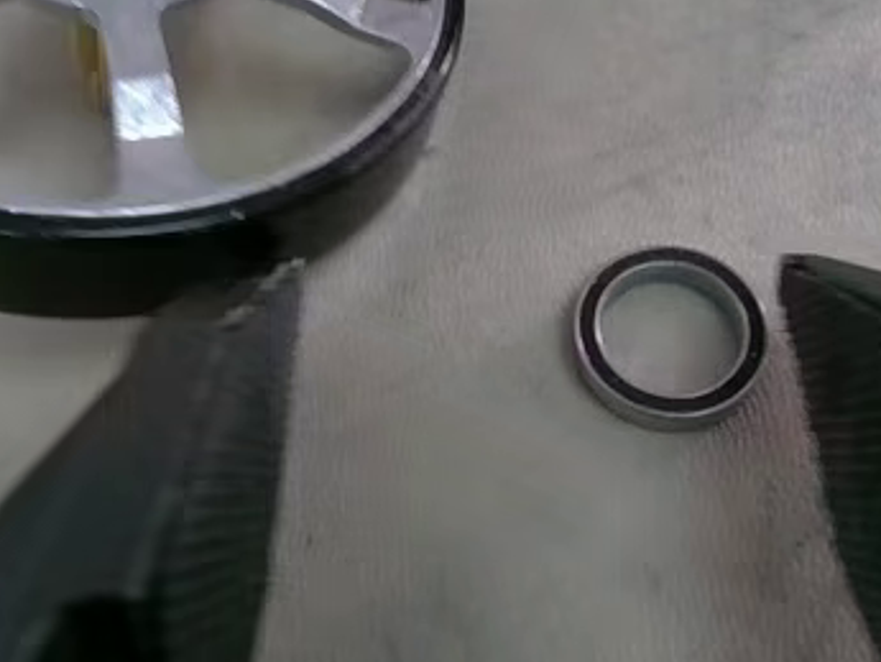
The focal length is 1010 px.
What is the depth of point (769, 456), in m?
0.106
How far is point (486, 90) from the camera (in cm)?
13.5
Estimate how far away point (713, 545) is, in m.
0.101
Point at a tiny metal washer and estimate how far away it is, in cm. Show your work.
Position in the image: (665, 264)
Opposite edges: (573, 339), (764, 339)
Size in the image = 764 - 573 = 191 px
True size ≈ 2.1 cm
Depth = focal length * true size / size in the image = 1010 * 2.1 / 191 = 11.1 cm
